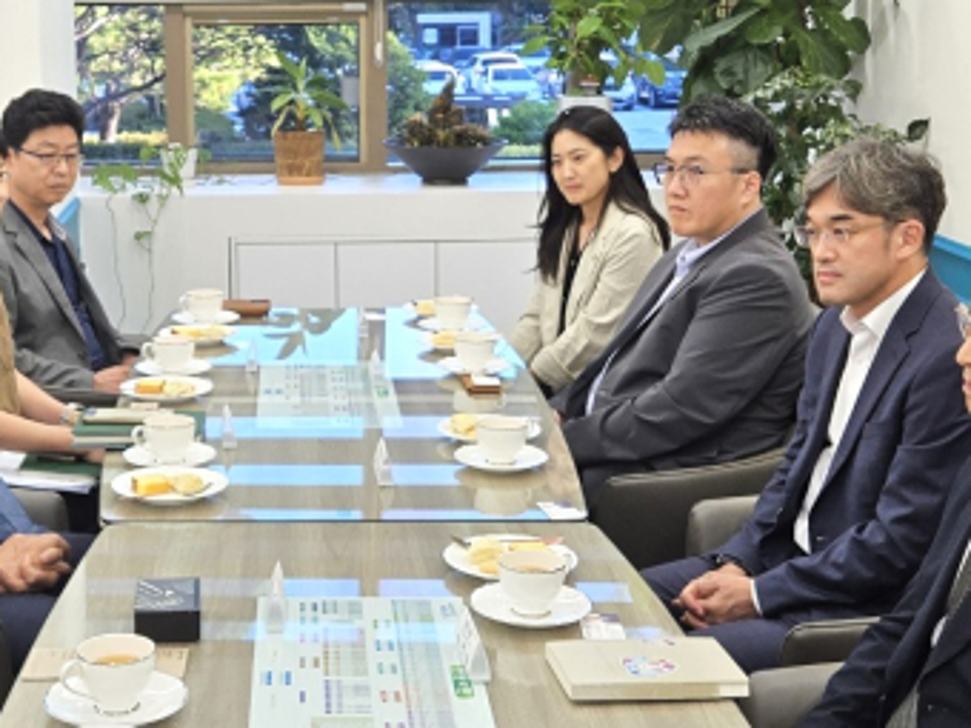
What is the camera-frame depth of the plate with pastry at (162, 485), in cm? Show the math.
Opposite edges: (111, 485), (227, 485)
Real size across the line of sight ≈ 21.7 cm
Apparent size = 227 − 111 = 116 px
Focal length ≈ 1650 px
Distance from the camera = focal length × real size ÷ apparent size = 1650 × 21.7 ÷ 116 = 308.7 cm
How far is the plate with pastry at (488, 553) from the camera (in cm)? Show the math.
Opposite edges: (444, 561), (575, 551)
Real size across the line of sight ≈ 21.1 cm
Apparent size = √((575 − 444)² + (561 − 551)²) = 131 px
Distance from the camera = focal length × real size ÷ apparent size = 1650 × 21.1 ÷ 131 = 265.8 cm
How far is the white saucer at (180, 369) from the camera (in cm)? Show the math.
Opposite edges: (134, 366), (211, 366)
Real size across the line of sight ≈ 19.1 cm
Apparent size = 211 − 134 = 77 px
Distance from the camera = focal length × real size ÷ apparent size = 1650 × 19.1 ÷ 77 = 409.3 cm
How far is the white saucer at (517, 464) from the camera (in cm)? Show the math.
Opposite edges: (454, 457), (548, 458)
Real size across the line of sight ≈ 18.7 cm
Apparent size = √((548 − 454)² + (458 − 457)²) = 94 px
Distance from the camera = focal length × real size ÷ apparent size = 1650 × 18.7 ÷ 94 = 328.2 cm
